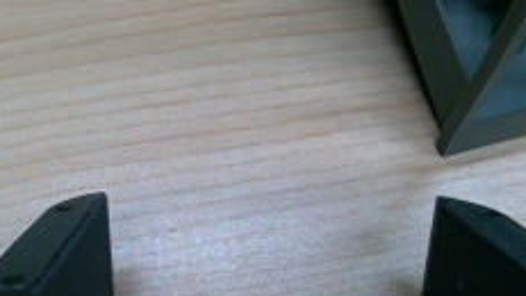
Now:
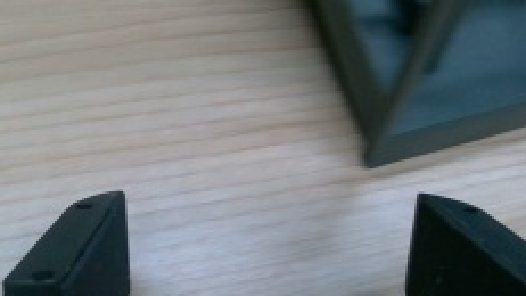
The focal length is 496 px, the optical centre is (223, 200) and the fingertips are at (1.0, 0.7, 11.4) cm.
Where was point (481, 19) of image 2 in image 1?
out of view
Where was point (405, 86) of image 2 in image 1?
[489, 66]
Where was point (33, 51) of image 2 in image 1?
[90, 36]
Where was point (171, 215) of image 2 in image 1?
[236, 204]
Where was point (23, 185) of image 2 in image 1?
[86, 173]
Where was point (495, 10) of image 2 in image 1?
out of view
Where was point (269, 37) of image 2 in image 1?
[335, 17]
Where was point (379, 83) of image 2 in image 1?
[459, 63]
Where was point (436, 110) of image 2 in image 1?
[522, 93]
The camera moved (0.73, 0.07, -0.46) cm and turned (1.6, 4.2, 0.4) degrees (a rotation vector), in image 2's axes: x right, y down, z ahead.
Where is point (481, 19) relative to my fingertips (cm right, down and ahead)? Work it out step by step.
Match in image 1: out of view, so can't triangulate
Depth by eye ≈ 13.5 cm
Right of the camera = (x - centre x) · depth / focal length = (481 - 223) · 13.5 / 496 = 7.0 cm
Down from the camera = (y - centre y) · depth / focal length = (19 - 200) · 13.5 / 496 = -4.9 cm
Offset = (right, down, depth) - fingertips = (7.0, -4.9, 13.5) - (1.0, 0.7, 11.4) = (6.0, -5.6, 2.1) cm
Is that point where the fingertips would close? no
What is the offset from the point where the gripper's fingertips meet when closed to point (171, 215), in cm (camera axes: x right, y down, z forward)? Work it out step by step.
Match in image 1: (236, 204)
Lens distortion: small
Corrected for the turn = (236, 204) rotated by (-1.6, -4.2, -0.4) degrees = (200, 218)
Shift in x = 200 - 171 = 29 px
Pixels from centre = 200 - 223 = -23 px
Depth = (focal length · move right - pixels from centre · move ahead) / shift = (496 · 0.73 - (-23) · (-0.46)) / 29 = (362.08 - 10.58) / 29 = 351.5 / 29 = 12.1 cm
Right of the camera = (x - centre x) · depth / focal length = (171 - 223) · 12.1 / 496 = -1.3 cm
Down from the camera = (y - centre y) · depth / focal length = (215 - 200) · 12.1 / 496 = 0.4 cm
Offset = (right, down, depth) - fingertips = (-1.3, 0.4, 12.1) - (1.0, 0.7, 11.4) = (-2.3, -0.3, 0.7) cm
Is that point where the fingertips would close? maybe
